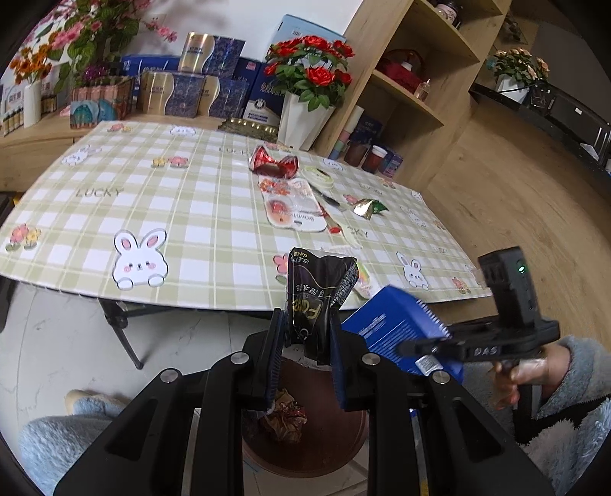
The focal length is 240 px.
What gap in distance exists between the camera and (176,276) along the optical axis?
0.240m

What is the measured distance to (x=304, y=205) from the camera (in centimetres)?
43.0

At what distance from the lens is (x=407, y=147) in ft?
3.053

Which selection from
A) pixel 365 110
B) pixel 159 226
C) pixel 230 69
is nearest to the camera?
pixel 159 226

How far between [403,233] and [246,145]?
47.1cm

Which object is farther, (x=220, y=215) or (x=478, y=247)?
(x=478, y=247)

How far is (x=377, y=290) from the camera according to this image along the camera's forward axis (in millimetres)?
363

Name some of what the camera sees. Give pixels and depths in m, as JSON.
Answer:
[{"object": "round lid", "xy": [319, 176], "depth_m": 0.551}, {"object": "white blister card", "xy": [294, 208], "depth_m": 0.413}, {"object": "box", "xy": [397, 328], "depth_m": 0.232}, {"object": "black snack wrapper", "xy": [317, 301], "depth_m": 0.136}, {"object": "brown trash bin", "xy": [309, 427], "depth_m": 0.464}, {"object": "crushed red can", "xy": [273, 166], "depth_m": 0.464}]

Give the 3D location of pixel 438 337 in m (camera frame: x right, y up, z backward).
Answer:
(0.140, -0.087, -0.205)

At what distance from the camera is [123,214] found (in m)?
0.259

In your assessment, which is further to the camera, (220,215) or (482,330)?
(220,215)

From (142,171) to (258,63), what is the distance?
2.188ft

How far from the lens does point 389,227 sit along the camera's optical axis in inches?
21.72

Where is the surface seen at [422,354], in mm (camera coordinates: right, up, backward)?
(121, -103, -203)

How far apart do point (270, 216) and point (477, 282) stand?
25.45 inches

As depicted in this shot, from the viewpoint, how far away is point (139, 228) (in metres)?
0.259

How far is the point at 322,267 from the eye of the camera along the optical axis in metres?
0.154

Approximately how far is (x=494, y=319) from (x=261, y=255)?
0.315m
